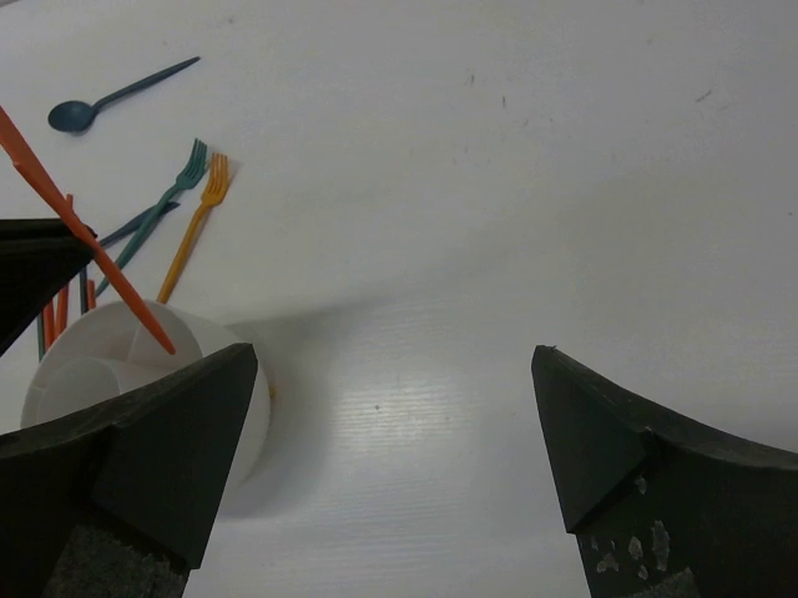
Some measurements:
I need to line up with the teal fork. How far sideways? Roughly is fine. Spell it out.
left: twenty centimetres

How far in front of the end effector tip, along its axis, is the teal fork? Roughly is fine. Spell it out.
thirty centimetres

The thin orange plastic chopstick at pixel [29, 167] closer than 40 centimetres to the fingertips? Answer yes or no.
yes

